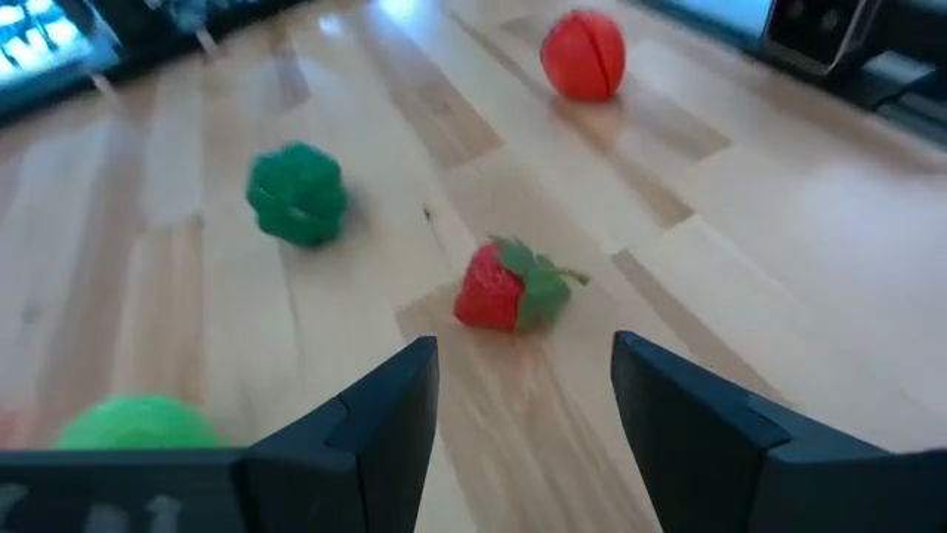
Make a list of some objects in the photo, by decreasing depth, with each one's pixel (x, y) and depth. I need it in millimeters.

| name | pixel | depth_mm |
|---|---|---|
| red ball | [583, 55] | 253 |
| green faceted object | [296, 194] | 223 |
| red strawberry | [506, 286] | 173 |
| green ball | [130, 422] | 150 |

